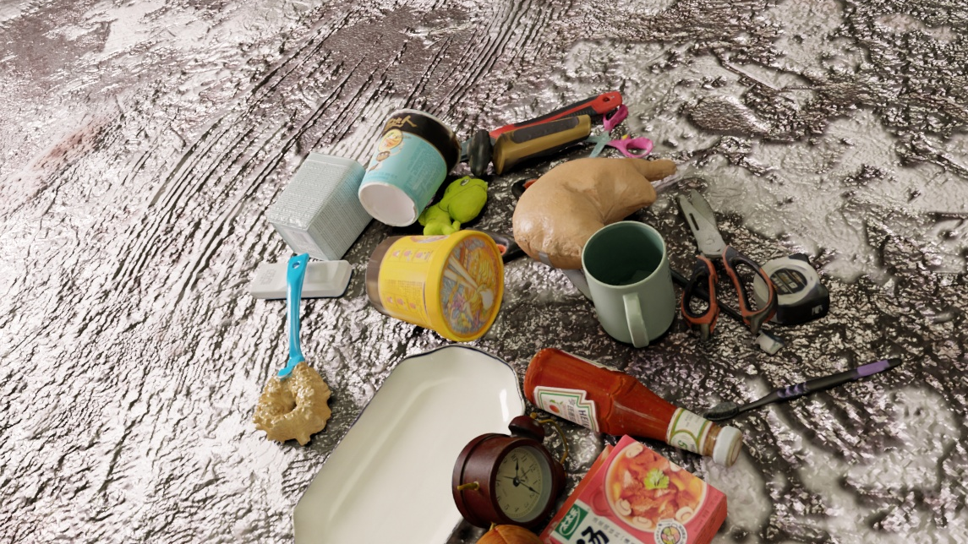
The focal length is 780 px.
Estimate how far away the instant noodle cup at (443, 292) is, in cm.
84.6
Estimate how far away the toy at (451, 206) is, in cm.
97.5
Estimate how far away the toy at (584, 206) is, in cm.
88.4
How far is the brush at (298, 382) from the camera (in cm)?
87.2
